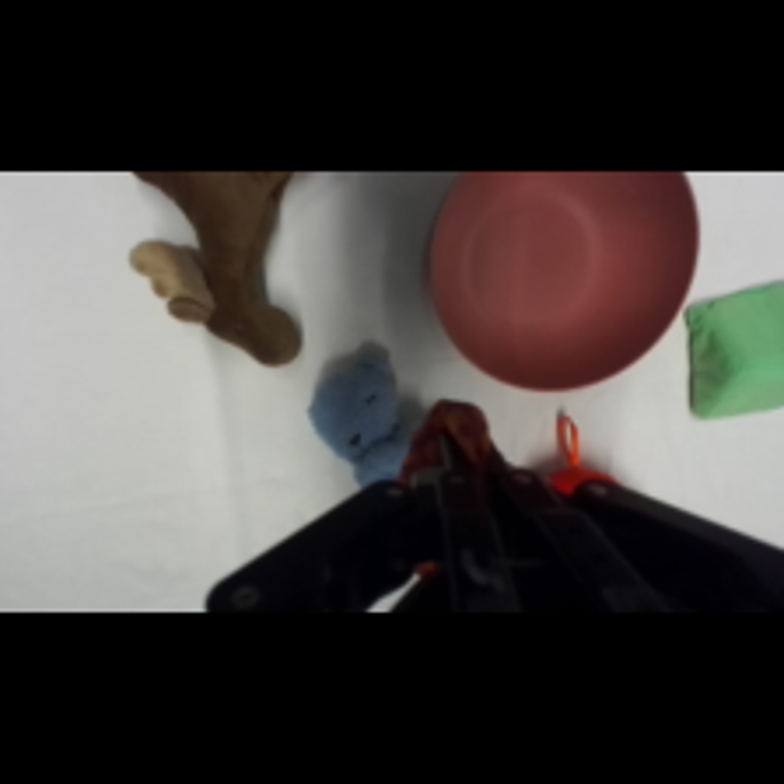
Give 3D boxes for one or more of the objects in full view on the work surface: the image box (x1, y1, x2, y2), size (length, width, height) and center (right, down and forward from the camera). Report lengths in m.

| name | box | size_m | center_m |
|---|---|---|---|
| brown plush toy | [133, 172, 301, 368] | [0.126, 0.095, 0.060] | [-0.116, -0.085, 0.302] |
| blue plush toy | [312, 346, 420, 486] | [0.079, 0.074, 0.067] | [-0.017, 0.015, 0.324] |
| pink bowl | [430, 172, 700, 392] | [0.173, 0.152, 0.052] | [0.116, -0.083, 0.310] |

